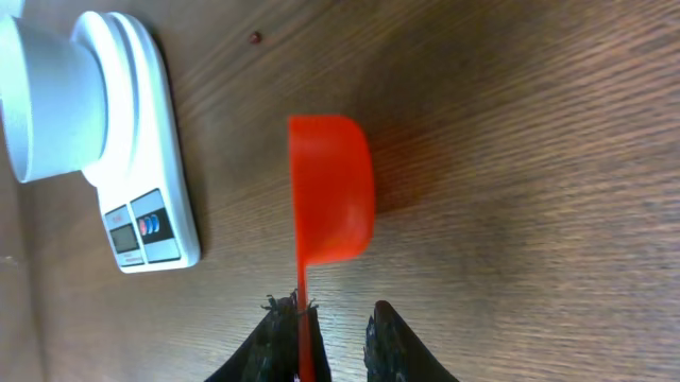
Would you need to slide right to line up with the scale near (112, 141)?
Nope.

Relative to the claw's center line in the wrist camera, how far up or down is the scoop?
In the gripper's frame, the scoop sits relative to its pointing line, up or down, at 29 mm up.

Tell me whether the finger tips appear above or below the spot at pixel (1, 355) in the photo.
The finger tips appear above the spot at pixel (1, 355) in the photo.

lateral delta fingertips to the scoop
Relative to the jaws, the side-to-side position of the scoop is 2 mm left.

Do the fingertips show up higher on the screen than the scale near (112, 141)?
Nope.

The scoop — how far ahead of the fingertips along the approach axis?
The scoop lies ahead of the gripper tips, along the gripper axis, by 38 mm.

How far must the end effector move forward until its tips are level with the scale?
Projected onto the approach axis, the distance from the fingertips to the scale comes to 181 mm.

